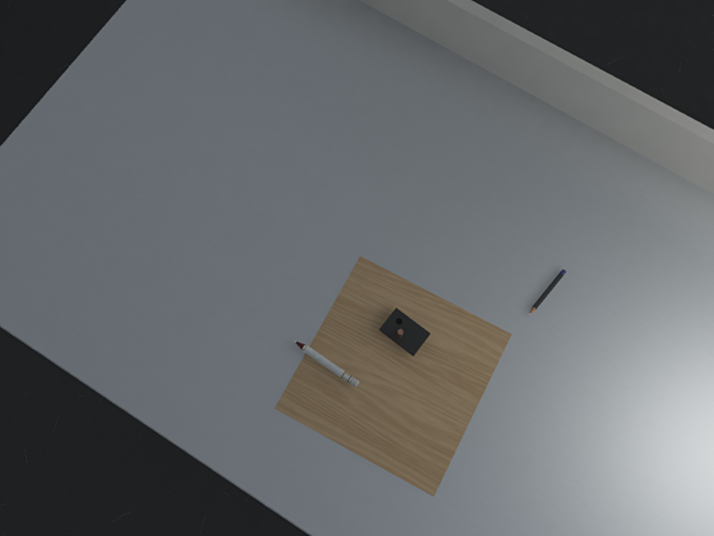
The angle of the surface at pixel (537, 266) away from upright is 90 degrees.
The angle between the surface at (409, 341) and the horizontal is 1 degree.
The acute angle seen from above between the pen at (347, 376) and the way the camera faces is 60 degrees.
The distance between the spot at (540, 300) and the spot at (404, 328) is 20.7 cm.
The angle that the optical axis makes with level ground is 73 degrees.
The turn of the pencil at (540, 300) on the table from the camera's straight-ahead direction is 36 degrees.
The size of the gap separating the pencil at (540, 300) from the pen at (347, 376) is 26.6 cm.
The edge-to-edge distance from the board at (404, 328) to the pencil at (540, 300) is 14.8 cm.
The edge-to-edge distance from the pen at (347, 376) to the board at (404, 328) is 7.6 cm.
